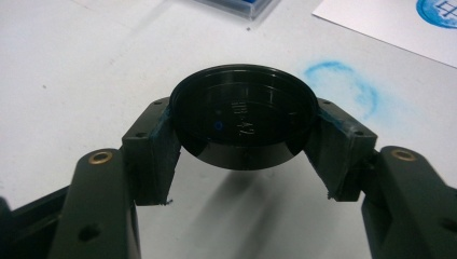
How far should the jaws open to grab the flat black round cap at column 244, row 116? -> around 4.9 cm
